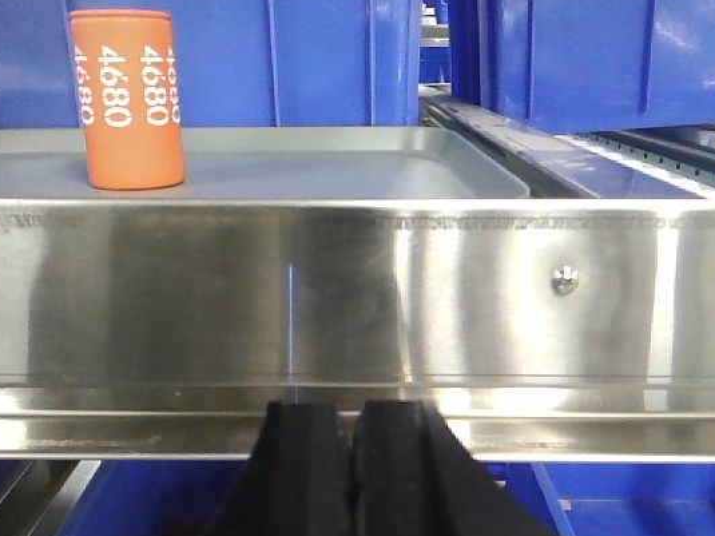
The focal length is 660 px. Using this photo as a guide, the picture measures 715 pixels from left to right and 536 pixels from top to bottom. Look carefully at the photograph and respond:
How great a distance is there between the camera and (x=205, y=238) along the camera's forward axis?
21.5 cm

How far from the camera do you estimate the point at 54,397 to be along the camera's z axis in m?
0.23

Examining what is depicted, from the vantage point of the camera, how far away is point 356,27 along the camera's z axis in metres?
0.45

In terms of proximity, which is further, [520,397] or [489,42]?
[489,42]

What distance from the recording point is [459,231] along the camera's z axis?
8.46 inches

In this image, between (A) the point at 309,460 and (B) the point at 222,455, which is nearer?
(A) the point at 309,460

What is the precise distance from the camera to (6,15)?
0.43 meters

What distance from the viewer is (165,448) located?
0.24m

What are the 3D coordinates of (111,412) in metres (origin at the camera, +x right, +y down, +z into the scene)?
(-0.089, 0.052, 0.240)

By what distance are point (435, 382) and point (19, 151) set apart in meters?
0.36

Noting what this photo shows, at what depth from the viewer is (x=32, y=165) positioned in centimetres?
40.7

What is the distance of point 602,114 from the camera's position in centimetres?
61.3

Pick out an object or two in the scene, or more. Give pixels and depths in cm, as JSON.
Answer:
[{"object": "orange capacitor", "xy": [127, 98], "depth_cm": 29.8}]

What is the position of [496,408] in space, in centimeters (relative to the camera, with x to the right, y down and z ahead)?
(4.9, 4.9, 23.4)

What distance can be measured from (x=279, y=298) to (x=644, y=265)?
0.396ft

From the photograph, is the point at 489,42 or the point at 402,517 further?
the point at 489,42

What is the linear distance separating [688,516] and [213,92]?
88.3 cm

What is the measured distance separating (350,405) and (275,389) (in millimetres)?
27
